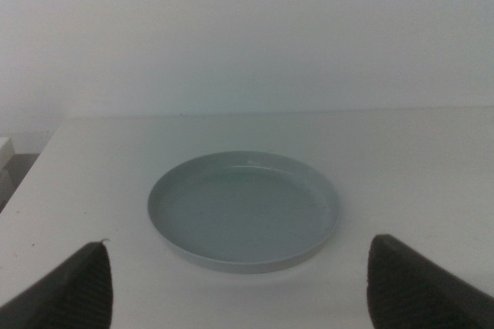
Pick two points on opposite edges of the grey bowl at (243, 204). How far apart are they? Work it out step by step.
Real size ≈ 18.1 cm
Opposite edges: (149, 212), (338, 212)
Apparent size = 338 - 149 = 189 px
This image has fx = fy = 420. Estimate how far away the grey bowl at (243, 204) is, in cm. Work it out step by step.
Distance from the camera = focal length · real size / apparent size = 420 · 18.1 / 189 = 40.2 cm
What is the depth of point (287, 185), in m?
0.455
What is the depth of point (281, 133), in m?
0.575
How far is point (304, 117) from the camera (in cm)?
61.7
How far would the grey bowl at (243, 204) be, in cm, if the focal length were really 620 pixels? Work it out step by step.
Distance from the camera = focal length · real size / apparent size = 620 · 18.1 / 189 = 59.4 cm
